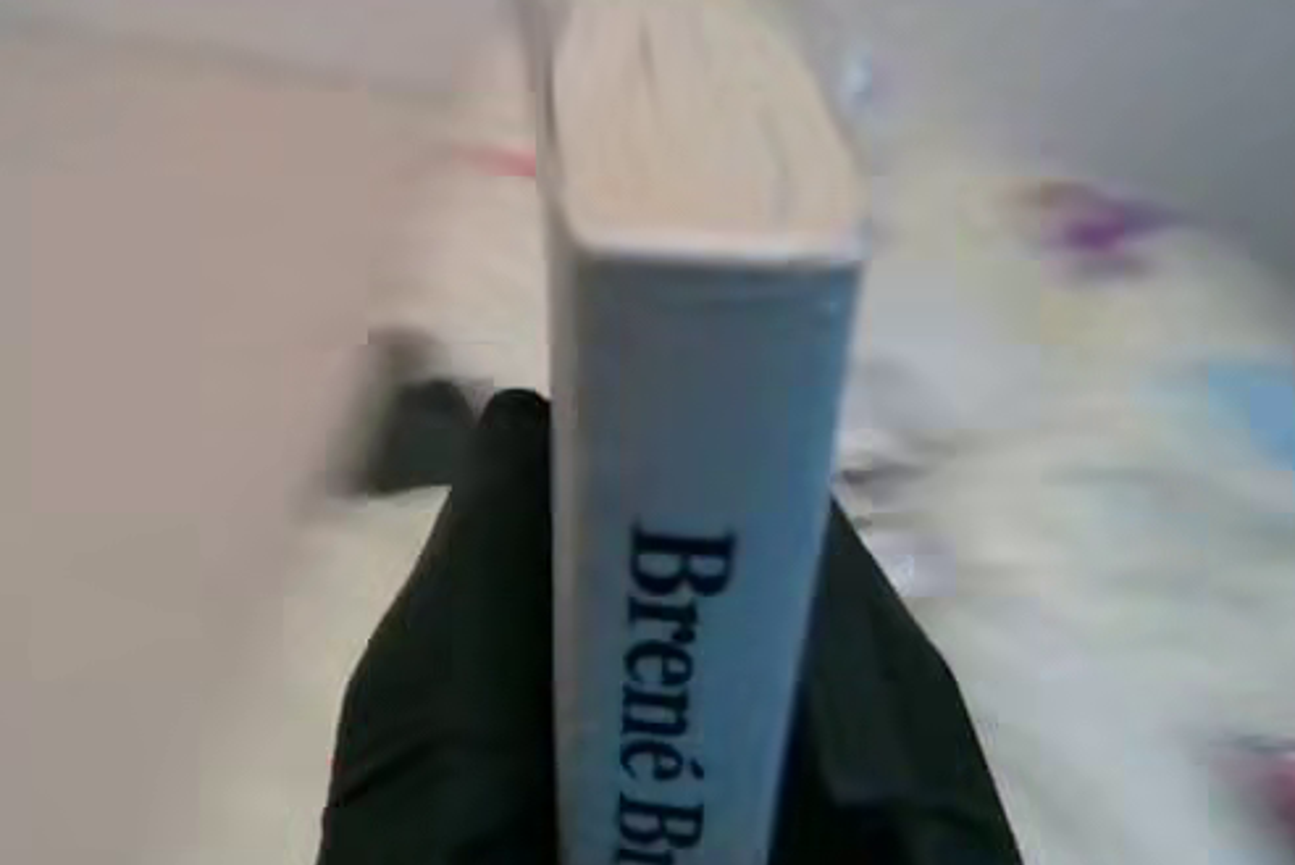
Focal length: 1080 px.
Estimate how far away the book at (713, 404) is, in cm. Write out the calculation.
Physical size ≈ 1.5 cm
Edge pixels: (554, 418), (839, 394)
Apparent size = √((839 − 554)² + (418 − 394)²) = 286 px
Distance from the camera = focal length × physical size ÷ apparent size = 1080 × 1.5 ÷ 286 = 5.7 cm
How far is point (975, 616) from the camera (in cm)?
38.2
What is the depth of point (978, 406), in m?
0.516
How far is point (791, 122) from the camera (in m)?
0.062
